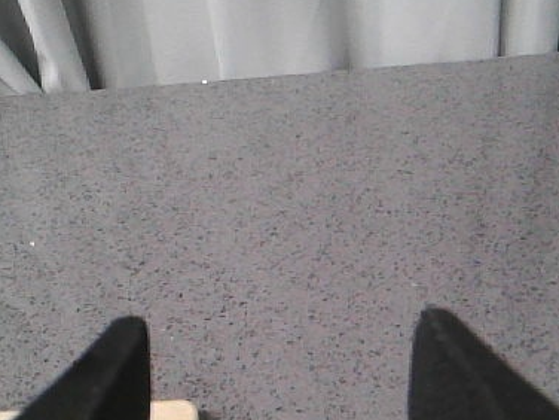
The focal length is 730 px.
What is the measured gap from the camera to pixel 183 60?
0.630 m

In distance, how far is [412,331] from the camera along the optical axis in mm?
399

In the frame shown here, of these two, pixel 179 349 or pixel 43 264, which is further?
pixel 43 264

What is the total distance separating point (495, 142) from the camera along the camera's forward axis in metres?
0.518

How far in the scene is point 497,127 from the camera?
1.738ft

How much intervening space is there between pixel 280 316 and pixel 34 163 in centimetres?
24.9

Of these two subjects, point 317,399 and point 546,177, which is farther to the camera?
point 546,177

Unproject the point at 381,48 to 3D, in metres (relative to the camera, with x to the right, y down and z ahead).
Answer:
(0.087, -0.138, 0.614)

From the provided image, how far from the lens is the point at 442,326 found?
0.350 feet

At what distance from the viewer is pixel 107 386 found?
92 mm

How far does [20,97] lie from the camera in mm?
629

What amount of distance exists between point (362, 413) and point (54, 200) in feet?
0.894

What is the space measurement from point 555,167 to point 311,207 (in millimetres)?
167

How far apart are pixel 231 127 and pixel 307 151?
70 millimetres

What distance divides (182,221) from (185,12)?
8.20 inches

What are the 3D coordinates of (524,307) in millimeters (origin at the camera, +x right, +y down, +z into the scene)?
(134, 53, 403)

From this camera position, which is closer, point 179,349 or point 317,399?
point 317,399

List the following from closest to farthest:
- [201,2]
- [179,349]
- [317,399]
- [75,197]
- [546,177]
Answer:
1. [317,399]
2. [179,349]
3. [546,177]
4. [75,197]
5. [201,2]

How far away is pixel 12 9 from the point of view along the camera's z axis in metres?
0.592

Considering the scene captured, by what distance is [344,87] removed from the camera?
59.3 cm

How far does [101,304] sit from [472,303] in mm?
214

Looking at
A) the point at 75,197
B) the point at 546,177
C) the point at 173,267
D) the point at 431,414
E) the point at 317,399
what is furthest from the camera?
the point at 75,197

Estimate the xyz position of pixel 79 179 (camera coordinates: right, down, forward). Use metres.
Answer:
(-0.145, -0.022, 0.532)
